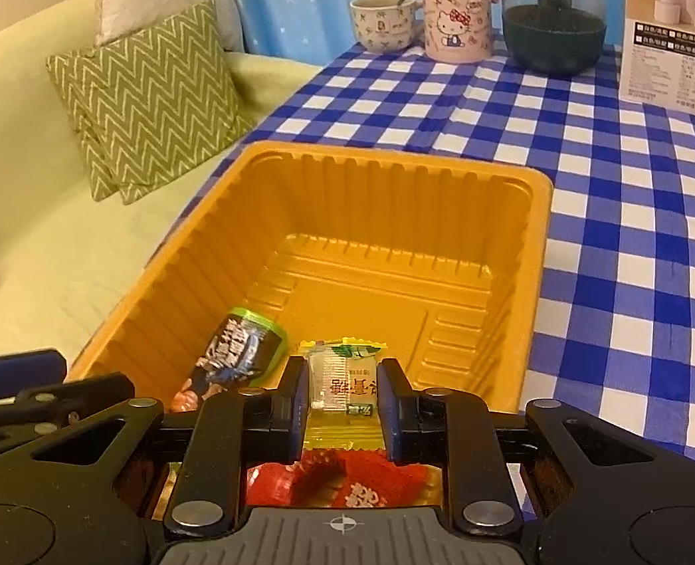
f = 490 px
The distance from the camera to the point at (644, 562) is 4 centimeters.
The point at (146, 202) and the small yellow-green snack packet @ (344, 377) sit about 105 centimeters from each other.
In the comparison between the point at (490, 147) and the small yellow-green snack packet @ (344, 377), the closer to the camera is the small yellow-green snack packet @ (344, 377).
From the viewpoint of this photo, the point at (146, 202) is 106 centimeters away.
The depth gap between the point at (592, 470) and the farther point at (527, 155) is 34 centimeters.
